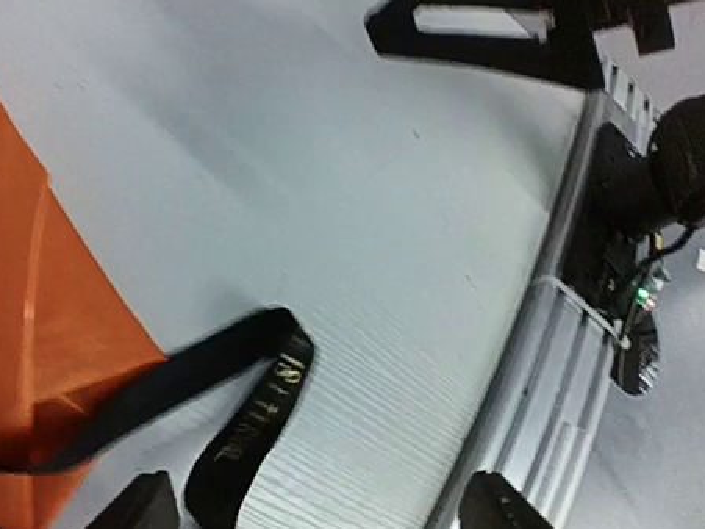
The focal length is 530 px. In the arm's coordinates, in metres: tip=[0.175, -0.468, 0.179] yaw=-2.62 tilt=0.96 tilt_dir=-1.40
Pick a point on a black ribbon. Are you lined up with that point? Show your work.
Black ribbon: at (219, 481)
Spot straight below the gripper: (172, 467)
Offset right in the picture ≈ 0.023 m
Offset up in the picture ≈ -0.005 m
Picture right, in the arm's axes = (cos(yaw), sin(yaw)) = (cos(-2.62), sin(-2.62)) = (-0.867, -0.498)
Picture up, in the arm's axes = (-sin(yaw), cos(yaw)) = (0.498, -0.867)
Move = offset right * picture right + offset up * picture up = 0.023 * (-0.867, -0.498) + (-0.005) * (0.498, -0.867) = (-0.022, -0.007) m
New position = tip + move = (0.175, -0.468) + (-0.022, -0.007) = (0.153, -0.475) m
Length of the move = sqrt((-0.022)^2 + (-0.007)^2) = 0.023 m
Lined up (within 0.02 m)? 0.023 >= 0.02, so no
